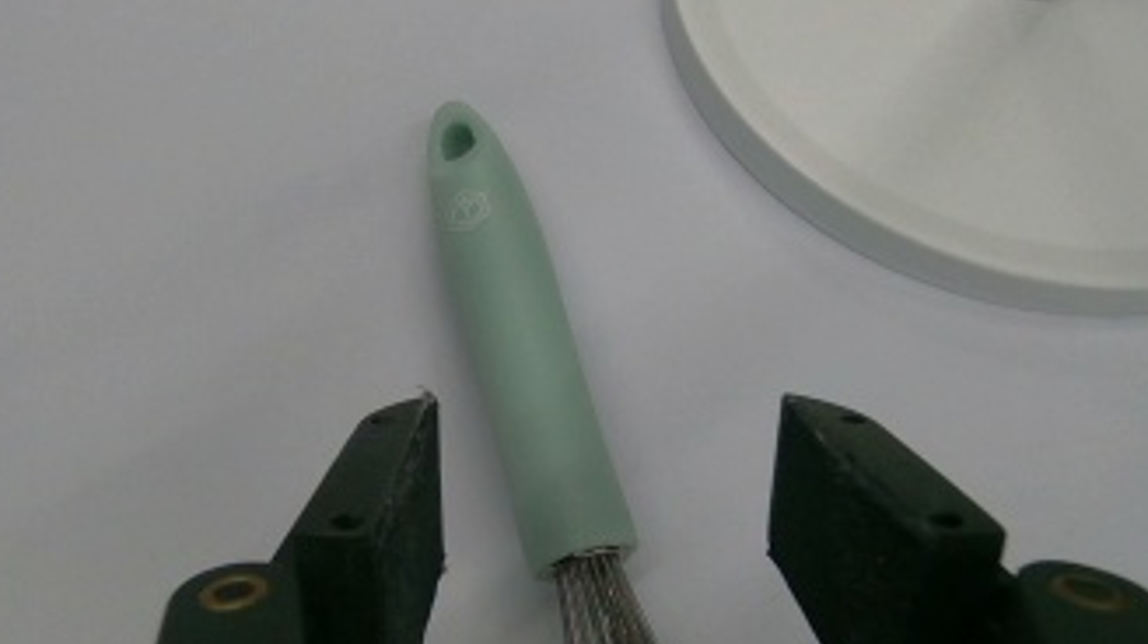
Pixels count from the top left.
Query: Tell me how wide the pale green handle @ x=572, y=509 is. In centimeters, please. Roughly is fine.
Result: It measures about 2 centimeters.
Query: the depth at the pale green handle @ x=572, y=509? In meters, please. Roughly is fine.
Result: 0.14 meters.
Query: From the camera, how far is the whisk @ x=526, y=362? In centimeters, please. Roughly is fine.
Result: Roughly 16 centimeters from the viewpoint.
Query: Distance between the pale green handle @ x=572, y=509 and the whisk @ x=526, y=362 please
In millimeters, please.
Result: Just about 33 millimeters.
